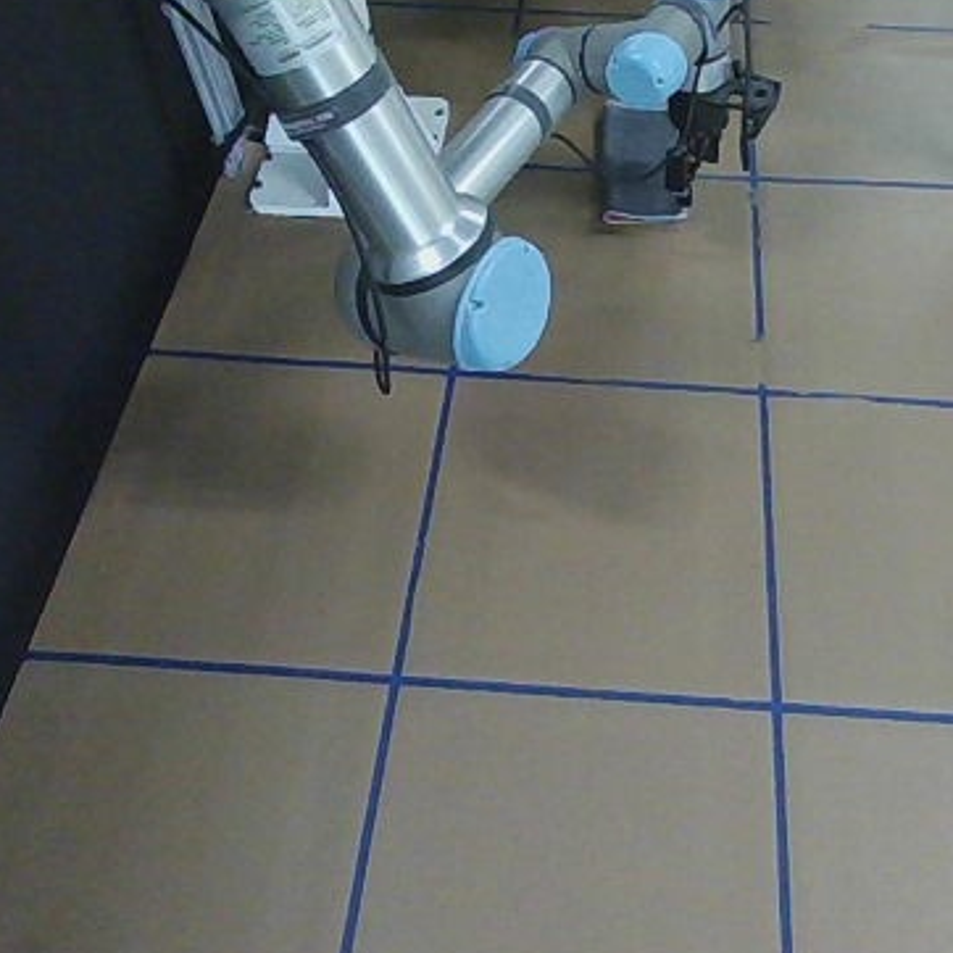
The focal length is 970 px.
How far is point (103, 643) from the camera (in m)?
1.047
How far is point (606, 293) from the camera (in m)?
1.339
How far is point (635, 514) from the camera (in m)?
1.139
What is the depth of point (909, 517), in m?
1.136
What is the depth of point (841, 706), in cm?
100.8
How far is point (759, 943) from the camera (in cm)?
88.6
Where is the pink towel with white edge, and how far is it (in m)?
(638, 143), 1.500 m
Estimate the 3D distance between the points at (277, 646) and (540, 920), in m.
0.390
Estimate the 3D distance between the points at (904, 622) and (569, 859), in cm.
43.4
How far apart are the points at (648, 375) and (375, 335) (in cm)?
46.4
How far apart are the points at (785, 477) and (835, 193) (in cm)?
51.1
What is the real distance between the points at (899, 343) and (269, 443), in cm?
81.9
